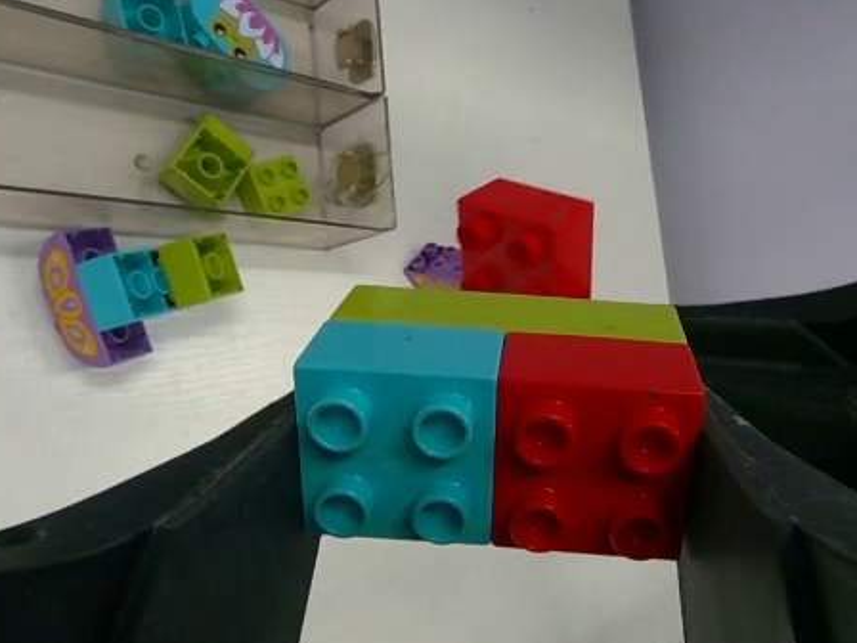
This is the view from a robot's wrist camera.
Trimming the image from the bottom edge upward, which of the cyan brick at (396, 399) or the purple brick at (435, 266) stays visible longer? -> The purple brick.
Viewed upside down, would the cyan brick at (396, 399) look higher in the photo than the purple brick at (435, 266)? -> Yes.
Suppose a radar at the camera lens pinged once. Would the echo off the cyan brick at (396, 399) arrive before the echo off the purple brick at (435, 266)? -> Yes.
